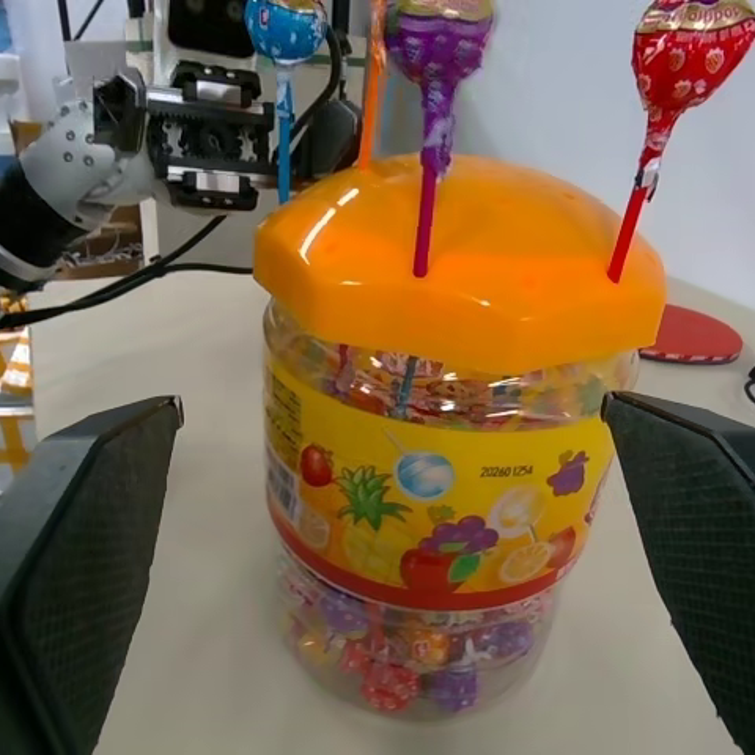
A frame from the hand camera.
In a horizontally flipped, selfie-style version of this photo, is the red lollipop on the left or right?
left
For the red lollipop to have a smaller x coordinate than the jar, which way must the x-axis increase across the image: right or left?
left
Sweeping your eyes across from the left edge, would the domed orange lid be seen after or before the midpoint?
after
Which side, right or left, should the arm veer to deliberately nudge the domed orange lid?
right
